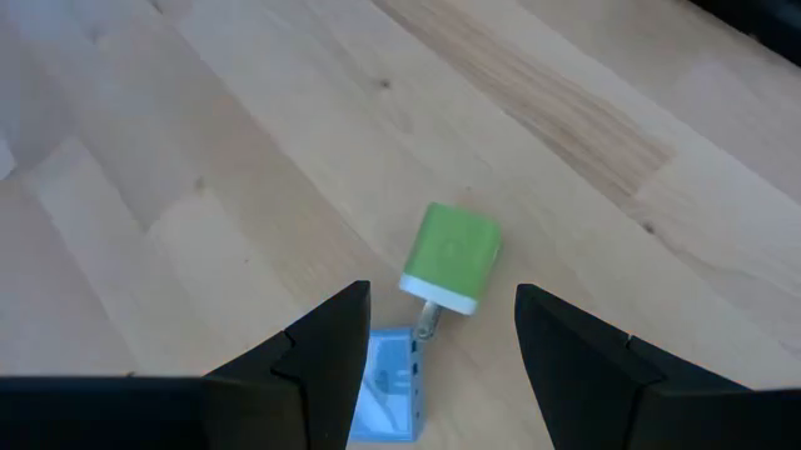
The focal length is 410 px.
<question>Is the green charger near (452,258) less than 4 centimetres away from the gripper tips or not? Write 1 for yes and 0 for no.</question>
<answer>0</answer>
